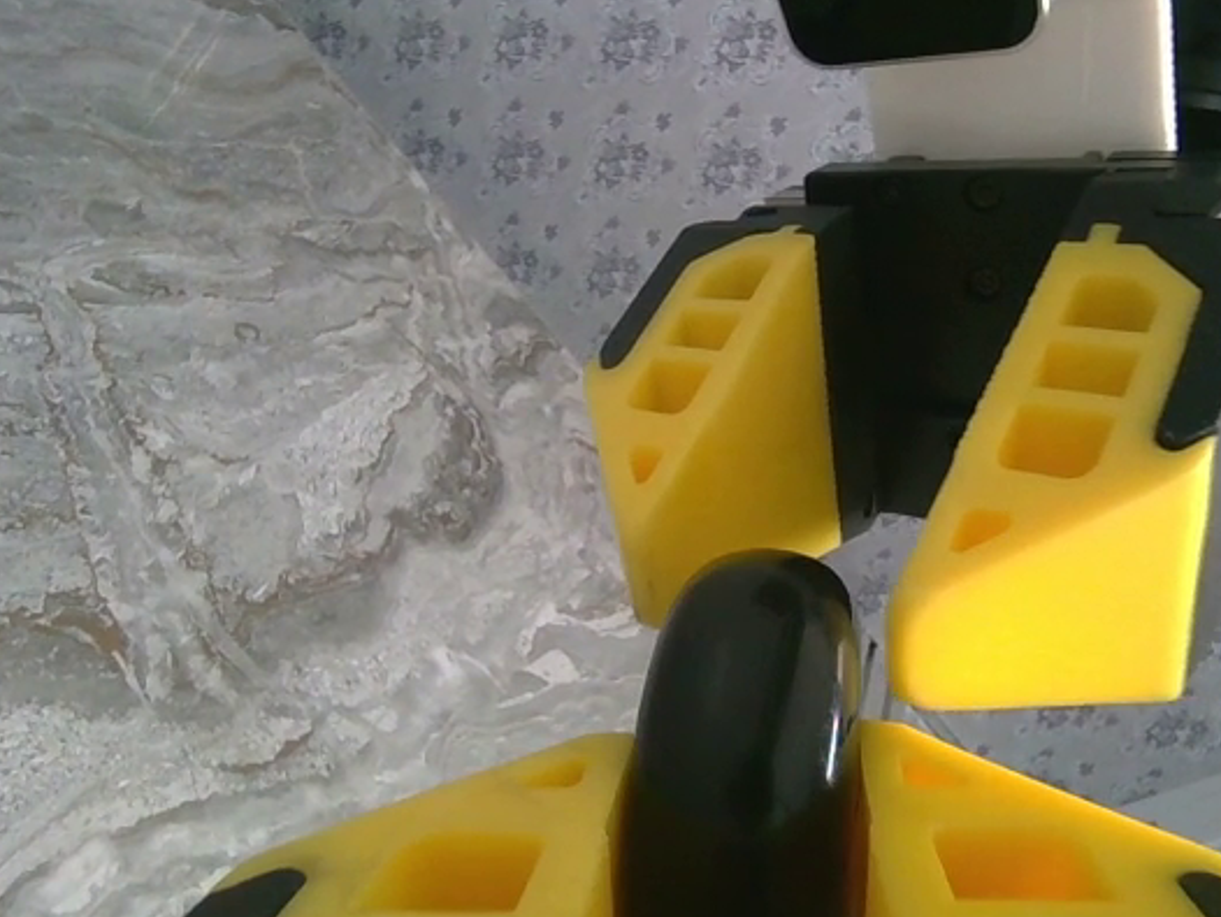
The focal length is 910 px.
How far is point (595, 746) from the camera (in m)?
0.084
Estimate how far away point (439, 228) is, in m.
0.639
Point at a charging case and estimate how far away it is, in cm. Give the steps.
Location: (737, 785)
Edge pixels: (627, 770), (856, 775)
Size in the image = √((856 − 627)² + (775 − 770)²) = 229 px
Physical size ≈ 2.0 cm
Distance = focal length × physical size / size in the image = 910 × 2.0 / 229 = 7.9 cm
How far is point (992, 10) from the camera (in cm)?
13.5
